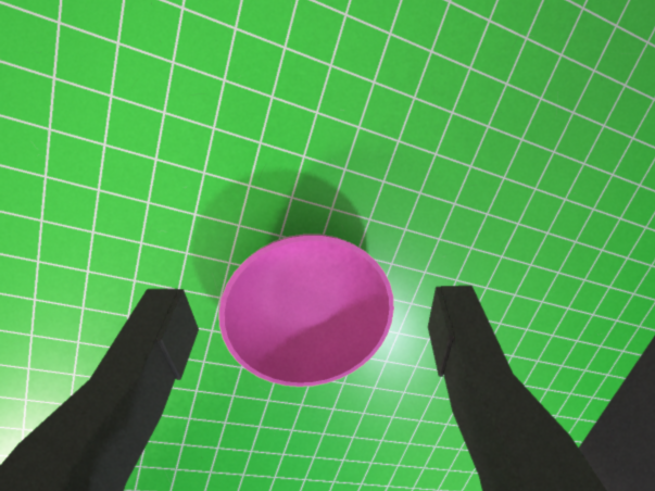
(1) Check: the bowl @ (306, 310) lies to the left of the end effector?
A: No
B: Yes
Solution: B
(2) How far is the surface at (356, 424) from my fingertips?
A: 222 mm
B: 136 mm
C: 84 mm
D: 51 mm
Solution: A
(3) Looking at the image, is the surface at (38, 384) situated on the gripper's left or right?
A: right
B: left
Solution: B
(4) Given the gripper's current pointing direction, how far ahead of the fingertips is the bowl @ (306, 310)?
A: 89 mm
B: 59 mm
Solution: A
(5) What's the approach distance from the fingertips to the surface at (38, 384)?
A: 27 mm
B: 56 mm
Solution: B
